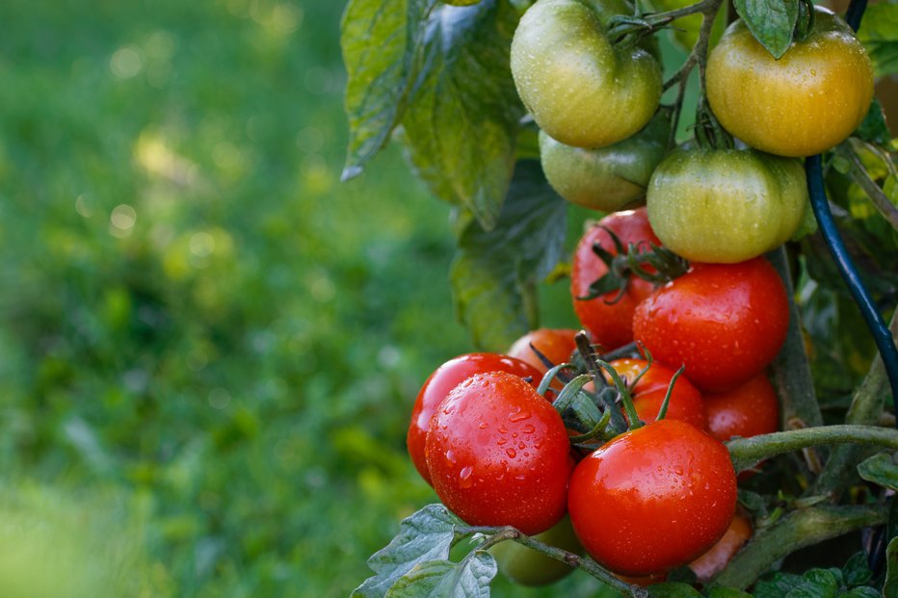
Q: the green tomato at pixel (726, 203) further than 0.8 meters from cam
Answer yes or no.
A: no
